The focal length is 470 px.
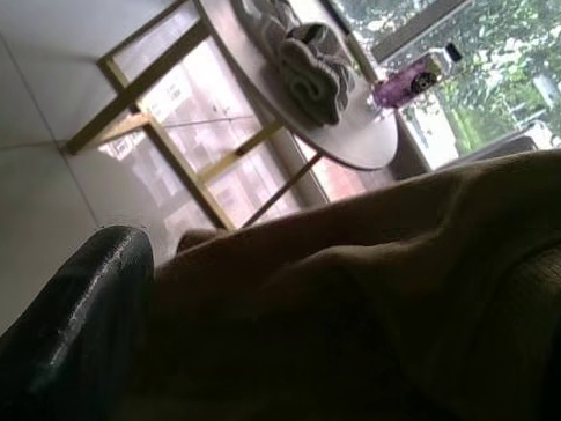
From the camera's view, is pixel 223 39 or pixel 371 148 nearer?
pixel 223 39

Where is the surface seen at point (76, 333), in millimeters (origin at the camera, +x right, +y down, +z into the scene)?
(-28, 17, 62)

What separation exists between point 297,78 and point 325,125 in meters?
0.104

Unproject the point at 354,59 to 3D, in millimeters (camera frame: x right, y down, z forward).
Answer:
(169, -347, 1076)

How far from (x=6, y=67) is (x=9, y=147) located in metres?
0.179

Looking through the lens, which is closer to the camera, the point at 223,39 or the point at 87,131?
the point at 223,39

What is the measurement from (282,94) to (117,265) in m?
0.641

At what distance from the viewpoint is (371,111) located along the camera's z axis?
980 millimetres

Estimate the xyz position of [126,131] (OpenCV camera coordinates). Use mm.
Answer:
(-346, -177, 1022)

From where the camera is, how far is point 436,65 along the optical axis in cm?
91.3

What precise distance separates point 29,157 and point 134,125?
10.46 inches

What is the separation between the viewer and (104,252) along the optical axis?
0.082 meters

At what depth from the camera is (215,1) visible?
64.0 cm

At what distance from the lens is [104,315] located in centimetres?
7.0

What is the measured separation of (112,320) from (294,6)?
89.6 cm

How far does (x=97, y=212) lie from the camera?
0.887m

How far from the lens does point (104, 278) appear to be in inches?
2.94

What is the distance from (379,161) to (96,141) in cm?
58.0

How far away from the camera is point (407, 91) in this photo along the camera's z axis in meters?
0.963

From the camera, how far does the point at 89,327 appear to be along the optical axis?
2.57 inches
